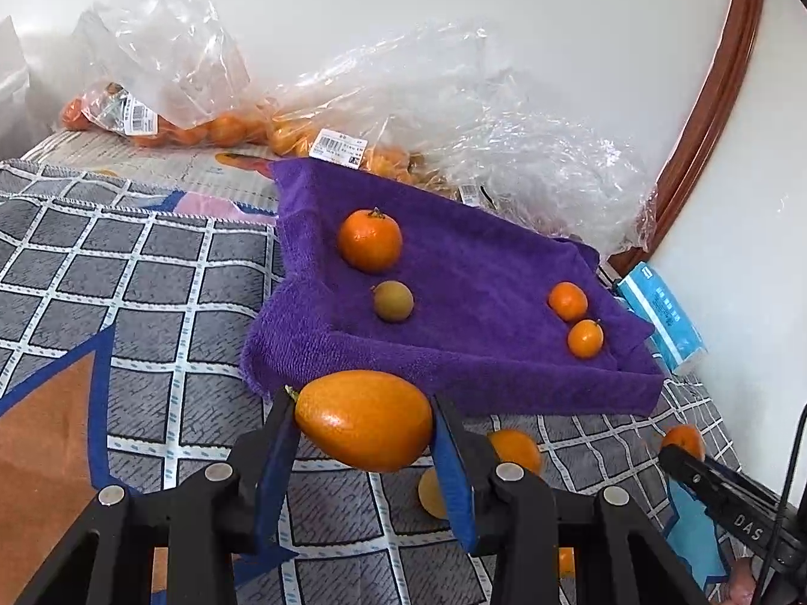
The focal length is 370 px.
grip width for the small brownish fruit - 0.9in
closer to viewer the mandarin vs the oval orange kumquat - the oval orange kumquat
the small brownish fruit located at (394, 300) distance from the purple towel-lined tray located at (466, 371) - 2.4in
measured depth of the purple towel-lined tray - 6.7in
